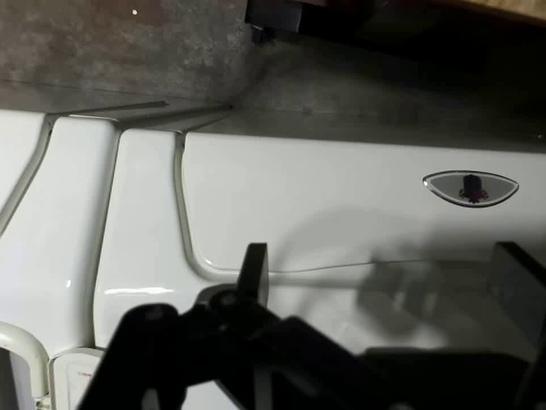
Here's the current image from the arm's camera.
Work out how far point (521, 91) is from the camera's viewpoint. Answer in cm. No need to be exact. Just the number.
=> 127
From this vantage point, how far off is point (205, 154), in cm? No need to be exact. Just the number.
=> 42
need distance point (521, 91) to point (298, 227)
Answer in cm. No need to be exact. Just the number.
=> 123
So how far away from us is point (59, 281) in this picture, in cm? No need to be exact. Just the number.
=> 38
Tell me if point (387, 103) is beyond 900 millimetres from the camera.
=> yep
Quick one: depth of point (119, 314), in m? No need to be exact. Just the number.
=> 0.38
